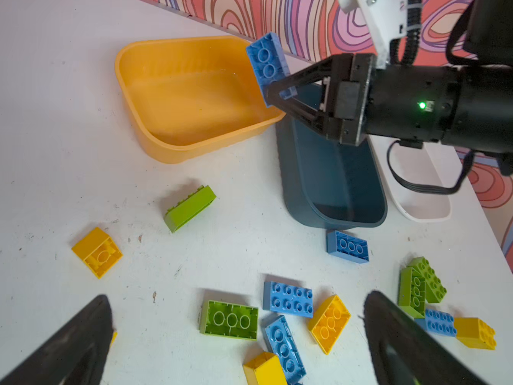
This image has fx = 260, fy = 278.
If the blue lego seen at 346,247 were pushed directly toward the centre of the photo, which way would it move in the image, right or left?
left

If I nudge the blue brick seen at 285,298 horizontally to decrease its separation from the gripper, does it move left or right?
left

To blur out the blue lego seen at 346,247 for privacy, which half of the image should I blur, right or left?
right

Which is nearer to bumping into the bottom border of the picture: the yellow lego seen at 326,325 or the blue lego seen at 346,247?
the yellow lego

